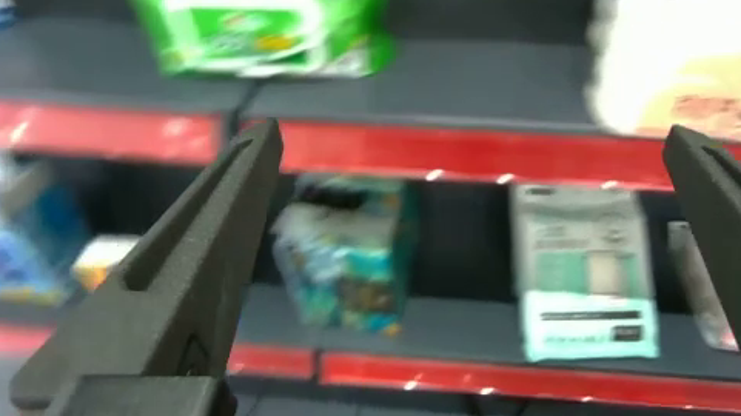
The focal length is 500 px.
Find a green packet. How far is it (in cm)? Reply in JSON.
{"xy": [259, 6], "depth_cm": 38.3}
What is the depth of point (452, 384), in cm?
65.0
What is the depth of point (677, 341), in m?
0.689
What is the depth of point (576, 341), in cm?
64.7
